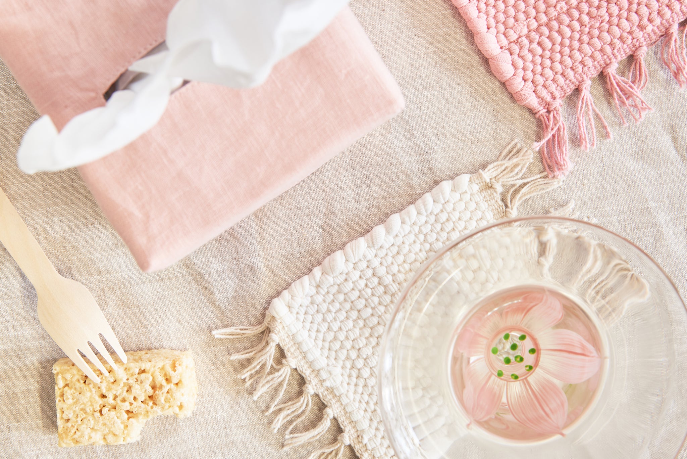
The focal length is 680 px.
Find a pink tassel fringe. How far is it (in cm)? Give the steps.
Pixel: (553, 143)
Edge pixels: (549, 110), (558, 177)
Size in the image = sqrt((558 - 549)**2 + (177 - 110)**2) = 68 px
True size ~ 3.0 cm
Depth = focal length * true size / size in the image = 680 * 3.0 / 68 = 30.0 cm
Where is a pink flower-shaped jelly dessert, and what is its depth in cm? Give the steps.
Pixel: (523, 363)
Edge pixels: (464, 384), (588, 342)
Size in the image = sqrt((588 - 464)**2 + (384 - 342)**2) = 131 px
True size ~ 4.8 cm
Depth = focal length * true size / size in the image = 680 * 4.8 / 131 = 24.9 cm
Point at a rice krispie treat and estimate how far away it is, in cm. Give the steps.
Pixel: (122, 396)
Edge pixels: (58, 416), (195, 373)
Size in the image = sqrt((195 - 58)**2 + (416 - 373)**2) = 144 px
True size ~ 6.2 cm
Depth = focal length * true size / size in the image = 680 * 6.2 / 144 = 29.3 cm
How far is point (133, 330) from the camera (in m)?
0.31
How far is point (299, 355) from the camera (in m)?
0.30
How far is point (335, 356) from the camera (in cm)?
30.3
